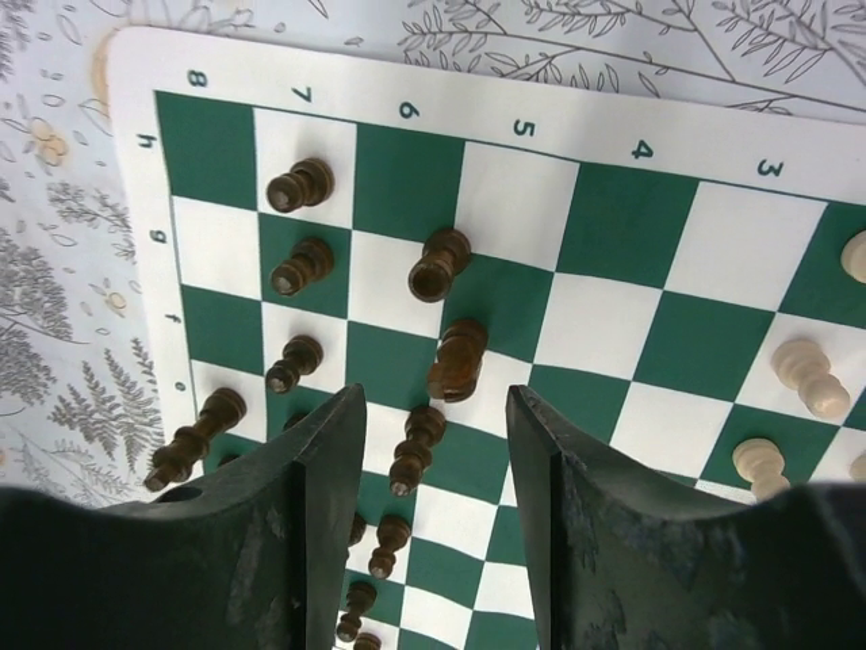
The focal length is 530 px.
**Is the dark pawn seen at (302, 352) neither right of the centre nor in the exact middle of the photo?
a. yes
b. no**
a. yes

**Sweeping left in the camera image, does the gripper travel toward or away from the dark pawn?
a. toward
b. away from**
a. toward

